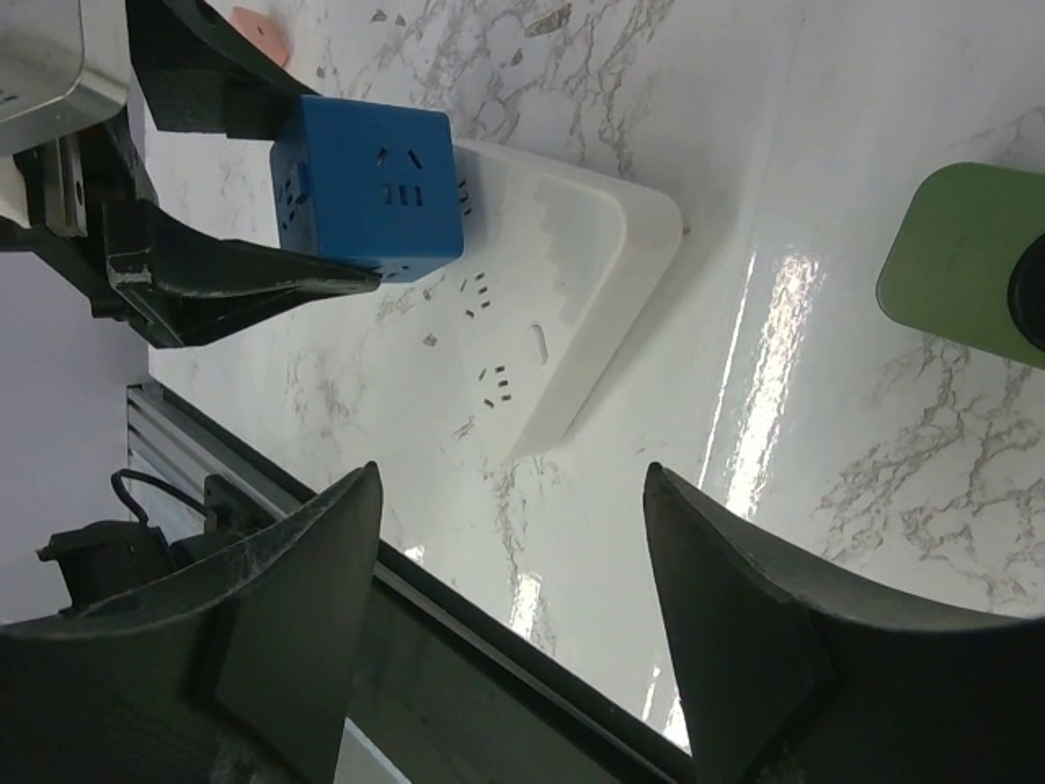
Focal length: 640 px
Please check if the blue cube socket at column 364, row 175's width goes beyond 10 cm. No
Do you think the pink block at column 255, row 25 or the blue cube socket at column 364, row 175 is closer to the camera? It looks like the blue cube socket is nearer.
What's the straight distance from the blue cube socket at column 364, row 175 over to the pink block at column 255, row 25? Straight line: 263 mm.
